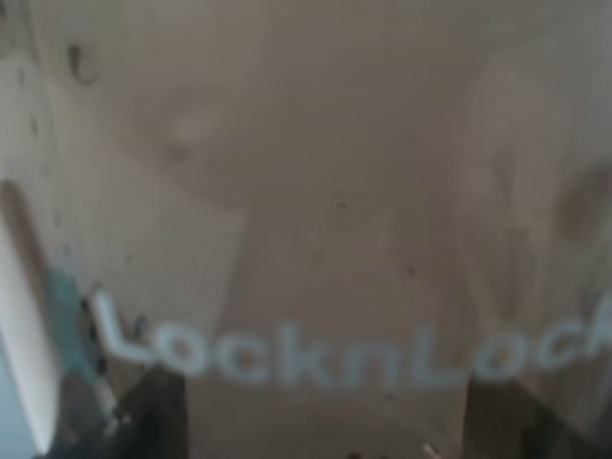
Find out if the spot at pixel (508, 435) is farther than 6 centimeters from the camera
yes
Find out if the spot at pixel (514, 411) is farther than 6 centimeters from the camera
yes
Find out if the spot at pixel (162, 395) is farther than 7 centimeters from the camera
yes
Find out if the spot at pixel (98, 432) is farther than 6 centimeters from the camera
yes
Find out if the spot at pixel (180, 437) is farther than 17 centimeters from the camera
no
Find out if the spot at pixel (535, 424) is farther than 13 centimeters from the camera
no
